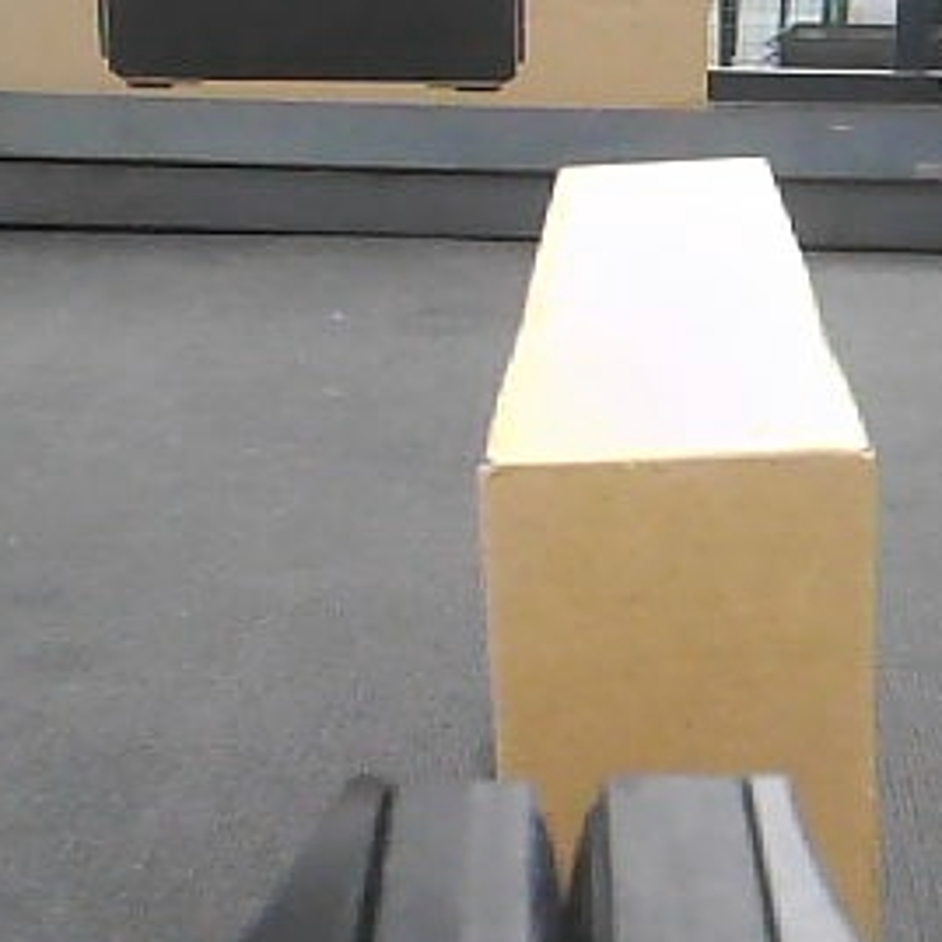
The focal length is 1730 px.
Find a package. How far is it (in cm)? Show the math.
Position in the image: (681, 555)
Edges: (481, 555), (877, 550)
Size in pixels = sqrt((877 - 481)^2 + (555 - 550)^2) = 396 px
Physical size ≈ 5.4 cm
Depth = focal length * physical size / size in pixels = 1730 * 5.4 / 396 = 23.6 cm
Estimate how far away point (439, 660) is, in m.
0.508
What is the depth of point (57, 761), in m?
0.454
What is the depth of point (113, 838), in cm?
42.0
